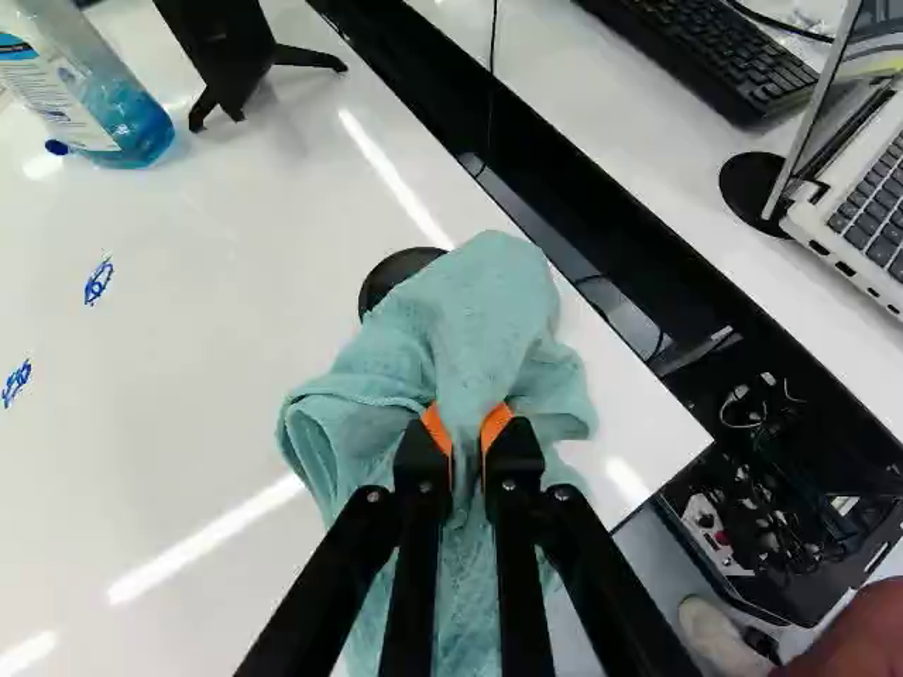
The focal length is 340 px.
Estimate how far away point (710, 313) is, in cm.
26.0
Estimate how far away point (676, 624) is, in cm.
79.6
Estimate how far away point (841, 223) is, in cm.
23.3
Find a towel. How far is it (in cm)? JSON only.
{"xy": [459, 337], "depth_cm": 17.9}
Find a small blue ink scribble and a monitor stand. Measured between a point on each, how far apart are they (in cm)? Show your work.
Small blue ink scribble: at (95, 285), depth ≈ 24.3 cm
Monitor stand: at (748, 177), depth ≈ 27.0 cm
Gap in the image plane ≈ 51.4 cm
Depth gap = 27.0 - 24.3 = 2.7 cm
Total distance = sqrt(gap in the image plane^2 + depth gap^2) = sqrt(51.4^2 + 2.7^2) = 51.5 cm
